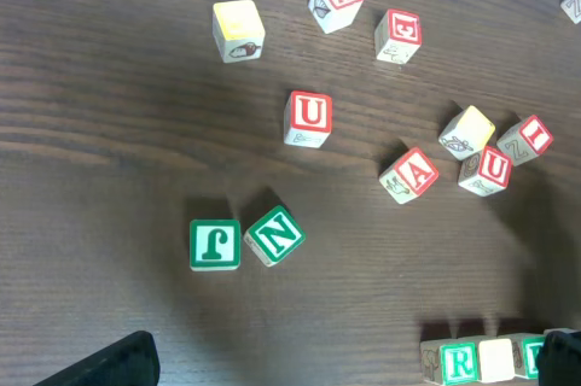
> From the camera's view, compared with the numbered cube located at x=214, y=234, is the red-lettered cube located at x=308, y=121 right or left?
Right.
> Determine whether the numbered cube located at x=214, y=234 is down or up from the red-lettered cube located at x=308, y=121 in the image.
Down.
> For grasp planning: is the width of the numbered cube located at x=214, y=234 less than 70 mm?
Yes.
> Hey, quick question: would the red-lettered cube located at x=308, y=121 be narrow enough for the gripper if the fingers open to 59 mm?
Yes.
